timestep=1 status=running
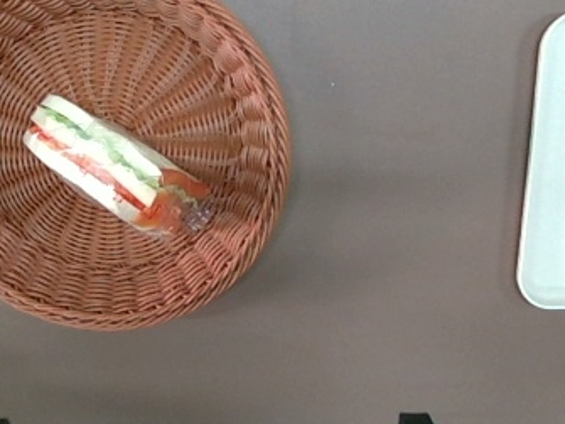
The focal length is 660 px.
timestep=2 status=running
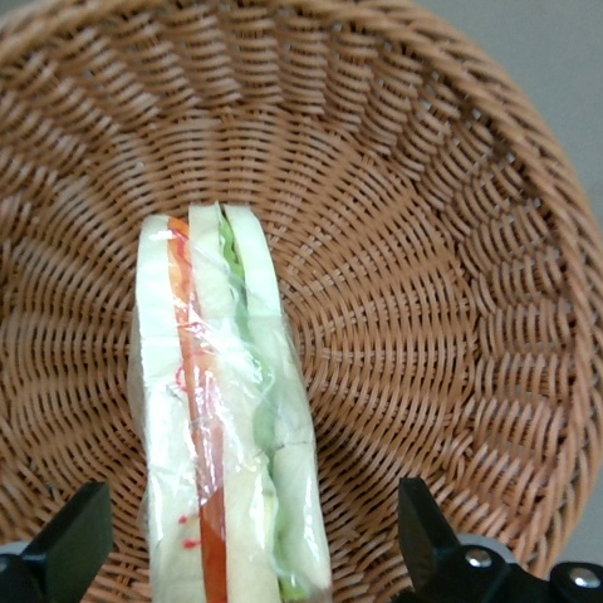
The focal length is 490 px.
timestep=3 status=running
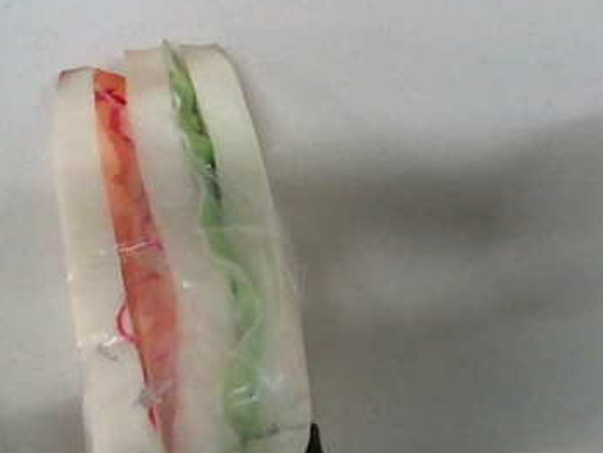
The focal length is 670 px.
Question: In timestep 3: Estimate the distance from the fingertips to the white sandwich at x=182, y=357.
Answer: 4.5 centimetres

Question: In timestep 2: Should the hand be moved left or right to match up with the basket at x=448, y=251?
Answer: Right

